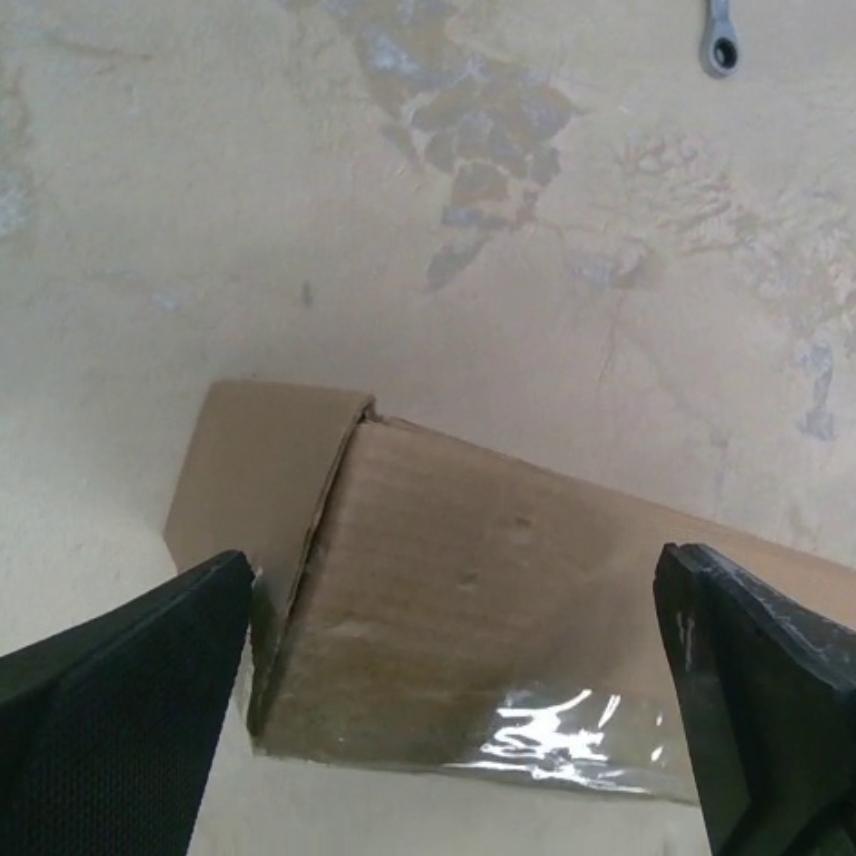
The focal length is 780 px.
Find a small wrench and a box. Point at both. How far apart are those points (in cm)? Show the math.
Small wrench: pixel (719, 49), depth ≈ 40.9 cm
Box: pixel (456, 646), depth ≈ 14.6 cm
Gap in the image plane ≈ 26.9 cm
Depth gap = 40.9 − 14.6 = 26.3 cm
Straight-line distance = √(gap in the image plane² + depth gap²) = √(26.9² + 26.3²) = 37.6 cm
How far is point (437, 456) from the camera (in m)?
0.144
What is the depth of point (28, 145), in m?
0.266
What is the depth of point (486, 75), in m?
0.347
